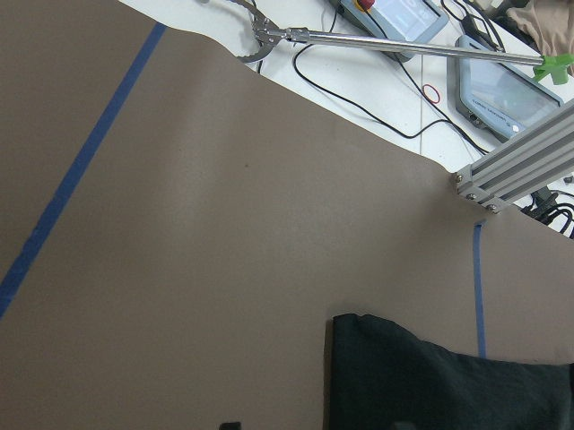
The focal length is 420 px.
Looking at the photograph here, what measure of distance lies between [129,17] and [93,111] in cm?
11.8

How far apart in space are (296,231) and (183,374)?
15.2cm

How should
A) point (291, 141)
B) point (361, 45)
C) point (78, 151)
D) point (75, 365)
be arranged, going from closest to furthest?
point (75, 365)
point (78, 151)
point (291, 141)
point (361, 45)

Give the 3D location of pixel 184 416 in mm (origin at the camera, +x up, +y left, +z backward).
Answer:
(-130, 67, -272)

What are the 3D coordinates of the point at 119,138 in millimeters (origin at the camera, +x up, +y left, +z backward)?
(63, 134, -334)

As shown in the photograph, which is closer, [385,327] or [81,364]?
[81,364]

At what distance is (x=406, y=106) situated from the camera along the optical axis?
71.8cm

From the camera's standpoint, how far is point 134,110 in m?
0.351

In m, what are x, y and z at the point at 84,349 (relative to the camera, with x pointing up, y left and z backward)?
(-0.084, 0.128, -0.263)

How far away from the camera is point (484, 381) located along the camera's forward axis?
1.291 ft

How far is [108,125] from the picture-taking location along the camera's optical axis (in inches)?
13.20

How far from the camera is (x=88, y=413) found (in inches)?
9.84

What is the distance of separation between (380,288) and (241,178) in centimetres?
16.3

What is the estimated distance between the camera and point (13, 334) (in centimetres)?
25.0

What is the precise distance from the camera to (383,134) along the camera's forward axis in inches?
25.91

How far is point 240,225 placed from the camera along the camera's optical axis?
13.81 inches

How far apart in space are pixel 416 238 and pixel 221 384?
250mm

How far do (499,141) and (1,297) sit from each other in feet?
2.700

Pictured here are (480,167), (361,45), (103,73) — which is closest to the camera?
(103,73)

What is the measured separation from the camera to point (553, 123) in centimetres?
39.4

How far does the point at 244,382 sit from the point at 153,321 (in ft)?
0.254

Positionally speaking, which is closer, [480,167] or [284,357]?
[284,357]

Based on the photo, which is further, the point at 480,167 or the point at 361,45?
the point at 361,45
